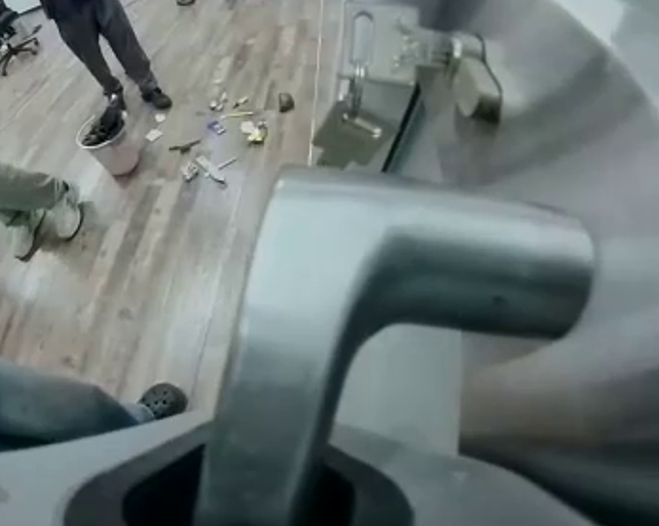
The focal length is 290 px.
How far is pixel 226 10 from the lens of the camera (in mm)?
2056

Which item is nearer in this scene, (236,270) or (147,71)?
(236,270)

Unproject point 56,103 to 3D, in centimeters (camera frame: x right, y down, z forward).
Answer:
(-193.3, -123.5, 134.5)

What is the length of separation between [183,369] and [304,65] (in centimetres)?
192.3

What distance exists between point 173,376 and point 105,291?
1.599 feet

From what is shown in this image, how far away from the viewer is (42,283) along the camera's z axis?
905mm

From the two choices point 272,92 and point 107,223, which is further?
point 272,92

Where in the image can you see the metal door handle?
[394, 274]

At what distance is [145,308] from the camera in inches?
38.29

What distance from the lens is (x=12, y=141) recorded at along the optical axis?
116.4cm

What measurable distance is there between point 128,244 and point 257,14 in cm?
237.6

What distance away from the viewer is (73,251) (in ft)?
3.282

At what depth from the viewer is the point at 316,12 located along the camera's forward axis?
2.146 m

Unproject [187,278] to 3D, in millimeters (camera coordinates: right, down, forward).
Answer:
(-566, 62, 1055)

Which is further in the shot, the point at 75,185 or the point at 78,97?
the point at 78,97

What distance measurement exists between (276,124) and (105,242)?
1050 millimetres

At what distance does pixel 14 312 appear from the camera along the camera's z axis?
81.6 centimetres

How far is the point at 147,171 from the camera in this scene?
1.185m
